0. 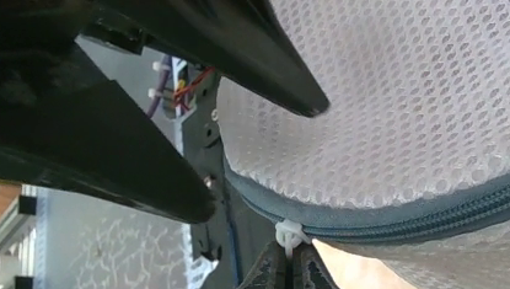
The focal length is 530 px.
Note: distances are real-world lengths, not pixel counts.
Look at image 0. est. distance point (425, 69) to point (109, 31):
0.295 m
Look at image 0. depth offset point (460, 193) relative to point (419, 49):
-0.037 m
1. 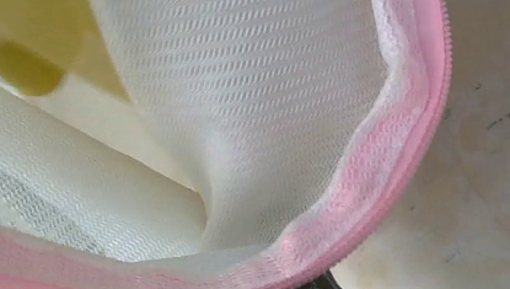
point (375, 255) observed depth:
0.171 m
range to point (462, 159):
0.148 m
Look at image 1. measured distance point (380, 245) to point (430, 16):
0.081 m
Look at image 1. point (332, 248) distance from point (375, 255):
0.070 m
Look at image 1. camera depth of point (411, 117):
0.109 m
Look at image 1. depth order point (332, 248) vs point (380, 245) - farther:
Point (380, 245)
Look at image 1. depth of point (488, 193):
0.142 m
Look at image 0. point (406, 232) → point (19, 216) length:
0.779 m
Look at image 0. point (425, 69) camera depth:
0.139 m
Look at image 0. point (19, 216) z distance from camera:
0.794 m
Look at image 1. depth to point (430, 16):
0.116 m
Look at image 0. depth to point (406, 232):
0.115 m
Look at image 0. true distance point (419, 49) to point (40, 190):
0.751 m
